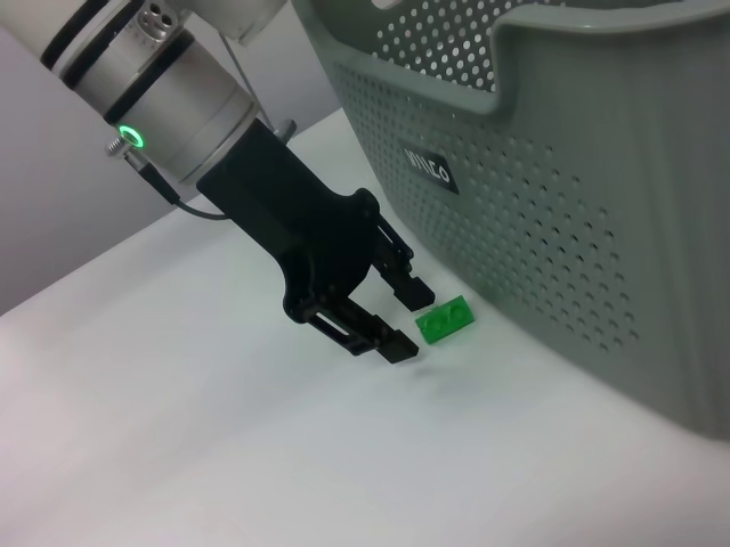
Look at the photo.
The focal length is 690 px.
- For my depth test, please say which of the spot at pixel 139,58 and the spot at pixel 63,528 is the farther object.
- the spot at pixel 63,528
- In terms of distance from the camera, does the spot at pixel 591,336 exceed the spot at pixel 319,47?
- no
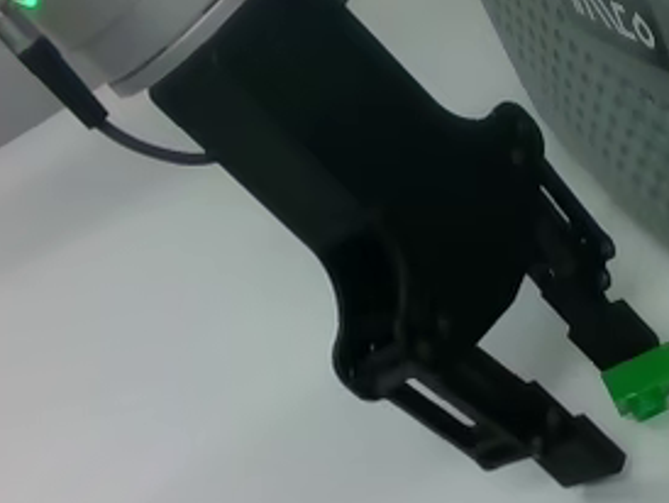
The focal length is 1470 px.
- For my depth test, please say which of the spot at pixel 267,23 and the spot at pixel 294,440 is the farther object.
- the spot at pixel 294,440
- In terms of distance from the camera, does the spot at pixel 206,194 exceed the spot at pixel 255,311?
- yes
